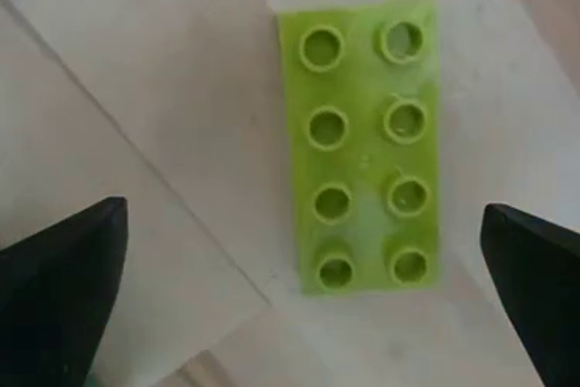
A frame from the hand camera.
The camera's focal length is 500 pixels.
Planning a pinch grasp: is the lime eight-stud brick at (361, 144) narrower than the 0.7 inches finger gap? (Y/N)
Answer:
N
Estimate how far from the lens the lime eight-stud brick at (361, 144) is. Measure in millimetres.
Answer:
I'd estimate 106 millimetres.
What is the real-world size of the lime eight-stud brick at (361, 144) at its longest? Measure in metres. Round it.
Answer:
That's around 0.06 metres.
